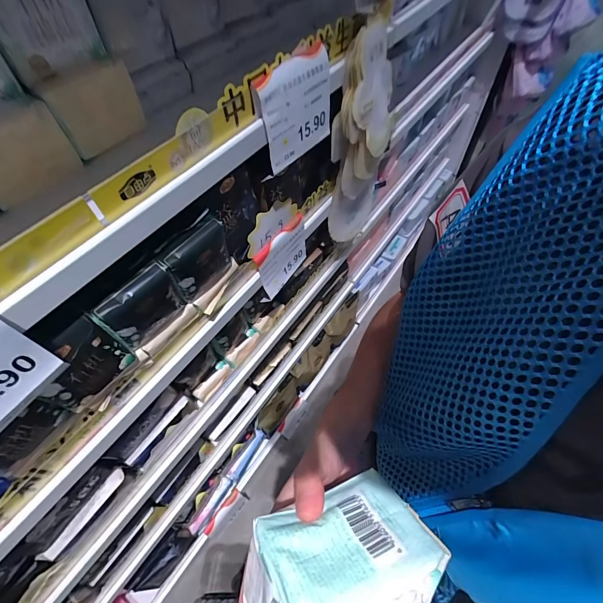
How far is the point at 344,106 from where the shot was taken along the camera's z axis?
1.721 ft

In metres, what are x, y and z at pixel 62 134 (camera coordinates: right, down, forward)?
(-0.249, -0.174, 0.342)

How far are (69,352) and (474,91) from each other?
1.747 meters

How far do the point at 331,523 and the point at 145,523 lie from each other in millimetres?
785

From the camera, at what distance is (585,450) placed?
0.178 meters

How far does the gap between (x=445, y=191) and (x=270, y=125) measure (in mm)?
1591

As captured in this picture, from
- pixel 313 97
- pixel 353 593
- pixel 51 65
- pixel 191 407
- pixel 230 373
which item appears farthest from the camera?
pixel 230 373

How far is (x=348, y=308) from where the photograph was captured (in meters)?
1.293

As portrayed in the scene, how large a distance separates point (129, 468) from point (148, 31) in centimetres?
67.4

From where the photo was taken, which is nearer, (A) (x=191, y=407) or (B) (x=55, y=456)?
(B) (x=55, y=456)

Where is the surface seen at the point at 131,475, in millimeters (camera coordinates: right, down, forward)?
(-314, 322, 606)

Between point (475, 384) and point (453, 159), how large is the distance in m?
1.765

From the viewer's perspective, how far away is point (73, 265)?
12.52 inches

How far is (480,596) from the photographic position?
9.85 inches

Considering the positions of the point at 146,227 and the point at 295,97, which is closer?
the point at 146,227

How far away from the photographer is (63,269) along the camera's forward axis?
1.024 feet

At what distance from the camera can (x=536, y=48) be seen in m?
1.192

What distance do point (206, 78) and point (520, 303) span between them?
1.610 feet

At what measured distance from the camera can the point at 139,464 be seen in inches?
23.83

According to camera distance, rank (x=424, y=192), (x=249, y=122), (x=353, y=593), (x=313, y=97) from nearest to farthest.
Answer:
(x=353, y=593), (x=249, y=122), (x=313, y=97), (x=424, y=192)

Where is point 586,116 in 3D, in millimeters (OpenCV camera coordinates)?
(164, -106, 189)

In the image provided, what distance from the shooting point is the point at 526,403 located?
19.2 cm

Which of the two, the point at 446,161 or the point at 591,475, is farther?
the point at 446,161
